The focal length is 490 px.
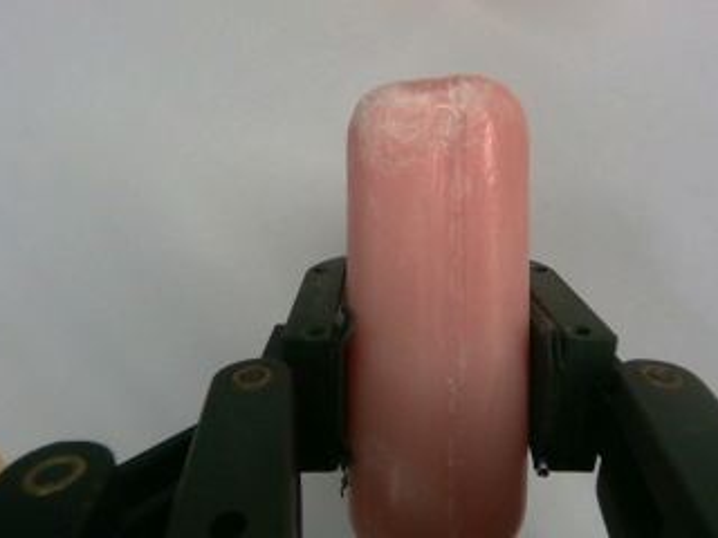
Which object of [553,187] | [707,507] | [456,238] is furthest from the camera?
[553,187]

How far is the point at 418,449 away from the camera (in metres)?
0.075

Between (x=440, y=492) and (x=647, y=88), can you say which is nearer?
(x=440, y=492)

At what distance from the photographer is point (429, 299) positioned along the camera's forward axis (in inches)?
2.88

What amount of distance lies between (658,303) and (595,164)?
56 mm

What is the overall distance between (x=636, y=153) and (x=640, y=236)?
32mm

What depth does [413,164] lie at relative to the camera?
7.2 centimetres

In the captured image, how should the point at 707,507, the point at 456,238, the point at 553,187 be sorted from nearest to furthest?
the point at 707,507 → the point at 456,238 → the point at 553,187

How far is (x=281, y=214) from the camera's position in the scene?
0.616 ft

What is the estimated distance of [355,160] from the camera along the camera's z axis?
77mm

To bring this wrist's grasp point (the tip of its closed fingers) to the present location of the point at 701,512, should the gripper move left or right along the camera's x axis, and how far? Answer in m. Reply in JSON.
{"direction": "right", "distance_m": 0.018}

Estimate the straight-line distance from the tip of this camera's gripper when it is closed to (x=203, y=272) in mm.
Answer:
105

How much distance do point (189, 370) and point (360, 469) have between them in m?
0.119

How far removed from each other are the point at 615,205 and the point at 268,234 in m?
0.131

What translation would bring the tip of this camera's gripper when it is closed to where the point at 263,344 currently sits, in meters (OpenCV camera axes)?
(-0.050, 0.021, 0.069)

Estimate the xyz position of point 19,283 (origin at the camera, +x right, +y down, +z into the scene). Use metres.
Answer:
(-0.130, 0.006, 0.193)

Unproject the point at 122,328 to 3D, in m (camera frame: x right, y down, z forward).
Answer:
(-0.088, 0.022, 0.186)

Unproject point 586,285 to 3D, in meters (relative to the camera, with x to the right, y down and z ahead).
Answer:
(0.083, 0.006, 0.172)

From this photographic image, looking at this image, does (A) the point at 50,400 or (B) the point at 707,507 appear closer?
(B) the point at 707,507

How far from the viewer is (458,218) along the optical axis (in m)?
0.072

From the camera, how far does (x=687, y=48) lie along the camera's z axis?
0.184 meters

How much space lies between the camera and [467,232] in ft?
0.236

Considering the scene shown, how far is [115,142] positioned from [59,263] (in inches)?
2.06

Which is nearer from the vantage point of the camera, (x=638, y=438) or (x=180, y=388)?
(x=638, y=438)

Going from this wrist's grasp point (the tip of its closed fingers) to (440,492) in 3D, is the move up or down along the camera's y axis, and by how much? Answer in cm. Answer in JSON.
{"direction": "down", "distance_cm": 2.8}

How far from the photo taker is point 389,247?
0.075m

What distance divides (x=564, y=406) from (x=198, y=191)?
16.1cm
